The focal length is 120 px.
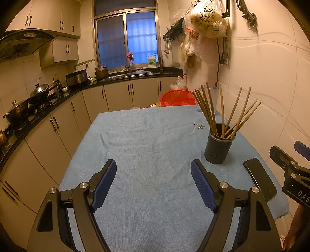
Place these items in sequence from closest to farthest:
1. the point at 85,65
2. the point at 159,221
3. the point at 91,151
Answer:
1. the point at 159,221
2. the point at 91,151
3. the point at 85,65

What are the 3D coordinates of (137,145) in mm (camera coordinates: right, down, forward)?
(-57, 60, 417)

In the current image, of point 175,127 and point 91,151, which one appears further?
point 175,127

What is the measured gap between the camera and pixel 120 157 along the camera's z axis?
1.212 feet

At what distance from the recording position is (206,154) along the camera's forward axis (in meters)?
0.339

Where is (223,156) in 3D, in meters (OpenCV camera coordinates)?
(0.208, 0.084, 0.304)

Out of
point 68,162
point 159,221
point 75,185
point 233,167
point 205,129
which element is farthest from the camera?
point 68,162

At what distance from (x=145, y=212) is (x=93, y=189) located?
210mm

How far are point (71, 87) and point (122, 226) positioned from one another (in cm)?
183.3

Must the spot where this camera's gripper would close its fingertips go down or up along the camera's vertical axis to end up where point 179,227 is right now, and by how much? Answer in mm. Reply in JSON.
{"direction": "down", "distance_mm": 170}

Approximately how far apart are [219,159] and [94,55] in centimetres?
229.1

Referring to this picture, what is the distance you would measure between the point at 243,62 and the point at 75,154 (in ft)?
2.946

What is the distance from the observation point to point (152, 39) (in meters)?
1.714

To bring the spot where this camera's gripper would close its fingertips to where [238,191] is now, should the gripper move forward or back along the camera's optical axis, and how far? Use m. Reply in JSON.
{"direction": "back", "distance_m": 0.069}

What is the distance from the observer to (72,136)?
116.8 centimetres

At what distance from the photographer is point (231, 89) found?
1.959 ft

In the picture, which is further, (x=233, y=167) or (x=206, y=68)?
(x=206, y=68)

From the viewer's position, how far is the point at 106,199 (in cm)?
24.1

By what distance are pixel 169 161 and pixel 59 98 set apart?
1.445 metres

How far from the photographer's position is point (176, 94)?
107.7 cm

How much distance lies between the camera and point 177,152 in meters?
0.377

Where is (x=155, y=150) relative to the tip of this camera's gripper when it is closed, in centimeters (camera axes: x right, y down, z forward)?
(0.5, 3.7, 26.3)

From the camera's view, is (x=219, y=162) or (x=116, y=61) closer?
(x=219, y=162)

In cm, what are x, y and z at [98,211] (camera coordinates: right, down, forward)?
(-13.1, 19.7, 21.1)

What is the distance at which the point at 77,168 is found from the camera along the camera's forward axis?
12.60 inches

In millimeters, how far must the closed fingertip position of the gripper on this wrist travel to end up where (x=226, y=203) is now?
91

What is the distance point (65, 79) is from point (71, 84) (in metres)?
0.536
